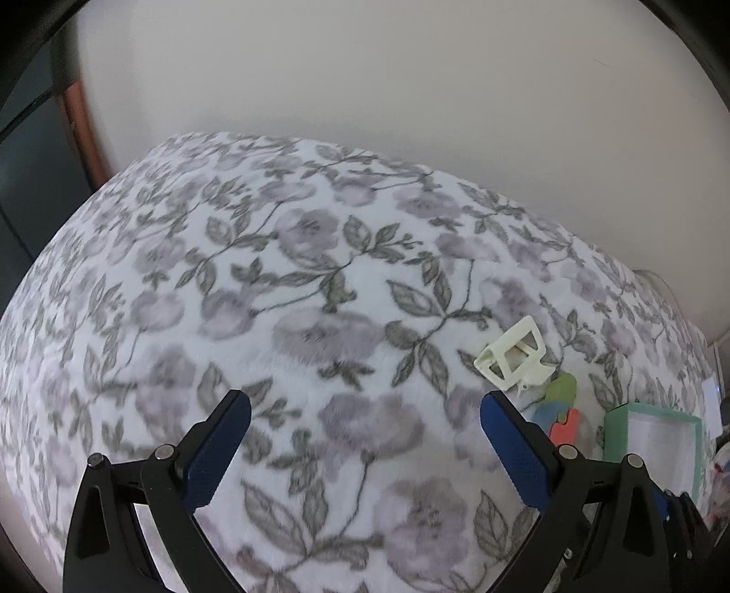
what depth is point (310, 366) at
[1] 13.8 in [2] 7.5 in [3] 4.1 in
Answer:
[2] 7.5 in
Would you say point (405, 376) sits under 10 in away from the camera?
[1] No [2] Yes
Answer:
[2] Yes
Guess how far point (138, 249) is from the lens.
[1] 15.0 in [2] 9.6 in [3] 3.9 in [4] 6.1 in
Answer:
[2] 9.6 in
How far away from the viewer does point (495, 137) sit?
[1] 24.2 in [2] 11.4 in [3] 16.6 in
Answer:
[2] 11.4 in
